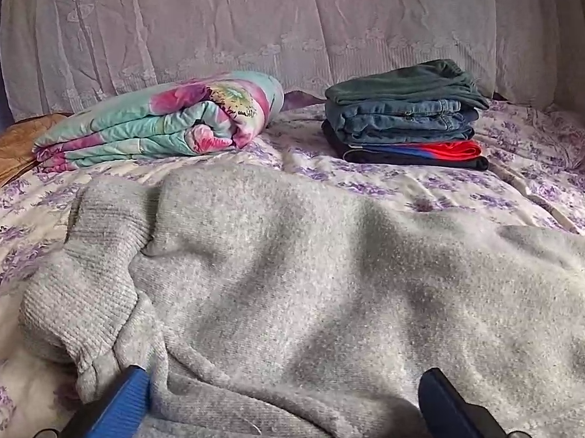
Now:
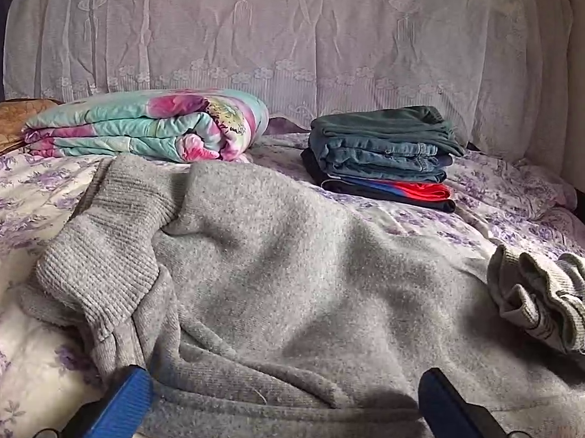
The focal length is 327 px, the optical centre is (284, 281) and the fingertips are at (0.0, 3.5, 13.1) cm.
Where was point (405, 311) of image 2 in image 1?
[426, 314]
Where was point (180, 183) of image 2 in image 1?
[154, 199]
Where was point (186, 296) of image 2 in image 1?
[174, 320]
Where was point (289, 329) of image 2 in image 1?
[291, 344]
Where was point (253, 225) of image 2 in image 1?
[239, 232]
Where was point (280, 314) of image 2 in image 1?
[278, 329]
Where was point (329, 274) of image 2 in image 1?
[340, 272]
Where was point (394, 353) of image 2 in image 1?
[411, 371]
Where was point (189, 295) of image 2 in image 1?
[177, 318]
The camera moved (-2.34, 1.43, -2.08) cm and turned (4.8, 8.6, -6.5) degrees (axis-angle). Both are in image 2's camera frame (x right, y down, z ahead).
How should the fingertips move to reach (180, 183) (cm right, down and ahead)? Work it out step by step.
In image 1: (154, 199)
Lens distortion: noticeable, but triangulation still works here
Corrected for the turn = (154, 199) rotated by (-4.8, -8.6, 6.5) degrees = (106, 205)
Disparity in x = 106 − 180 = -74 px
Pixels from centre = 106 − 284 = -178 px
Depth = (focal length × move right − pixels from centre × move ahead) / disparity = (327 × (-2.34) − (-178) × (-2.08)) / (-74) = (-765.18 − 370.24) / (-74) = -1135.42 / (-74) = 15.3 cm
Right of the camera ≈ -5.2 cm
Down from the camera ≈ -4.9 cm
From the fingertips = (right, down, depth) − fingertips = (-5.2, -4.9, 15.3) − (0.0, 3.5, 13.1) = (-5.2, -8.4, 2.2) cm
Between the fingers? no
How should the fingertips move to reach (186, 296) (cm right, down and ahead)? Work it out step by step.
In image 1: (174, 320)
Lens distortion: small
Corrected for the turn = (174, 320) rotated by (-4.8, -8.6, 6.5) degrees = (108, 335)
Disparity in x = 108 − 186 = -78 px
Pixels from centre = 108 − 284 = -176 px
Depth = (focal length × move right − pixels from centre × move ahead) / disparity = (327 × (-2.34) − (-176) × (-2.08)) / (-78) = (-765.18 − 366.08) / (-78) = -1131.26 / (-78) = 14.5 cm
Right of the camera ≈ -4.5 cm
Down from the camera ≈ 0.7 cm
From the fingertips = (right, down, depth) − fingertips = (-4.5, 0.7, 14.5) − (0.0, 3.5, 13.1) = (-4.5, -2.8, 1.4) cm
Between the fingers? no
